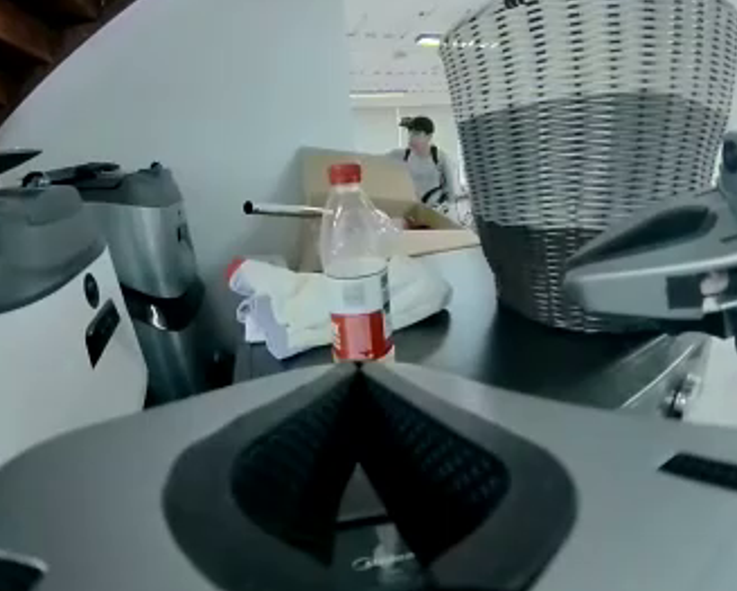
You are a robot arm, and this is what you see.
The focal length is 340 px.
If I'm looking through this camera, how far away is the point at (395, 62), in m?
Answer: The camera is 3.536 m from the point at (395, 62).
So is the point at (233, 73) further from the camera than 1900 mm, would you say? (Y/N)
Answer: N
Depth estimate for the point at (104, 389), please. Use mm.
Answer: It's 436 mm away.
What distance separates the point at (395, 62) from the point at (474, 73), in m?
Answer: About 4.104 m, straight-line.
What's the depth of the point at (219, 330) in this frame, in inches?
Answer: The camera is 63.1 in from the point at (219, 330).
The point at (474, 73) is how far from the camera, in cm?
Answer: The point at (474, 73) sits about 35.6 cm away.
